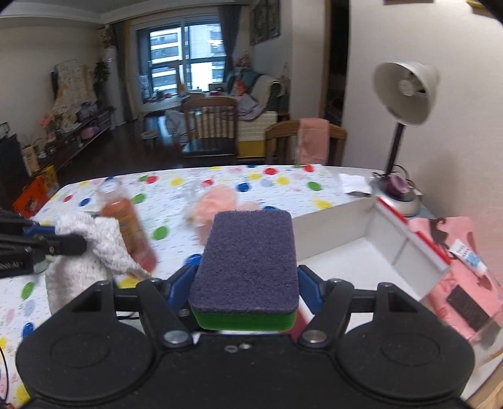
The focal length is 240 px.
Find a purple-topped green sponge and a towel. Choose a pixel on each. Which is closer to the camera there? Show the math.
Purple-topped green sponge: pixel (245, 286), depth ≈ 12.3 cm
Towel: pixel (313, 138), depth ≈ 109.0 cm
Compare the depths: 12.3 < 109.0
Answer: purple-topped green sponge
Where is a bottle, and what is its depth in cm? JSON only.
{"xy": [118, 206], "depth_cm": 31.1}
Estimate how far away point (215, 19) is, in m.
3.423
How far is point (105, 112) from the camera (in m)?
3.425
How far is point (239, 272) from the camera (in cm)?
13.2
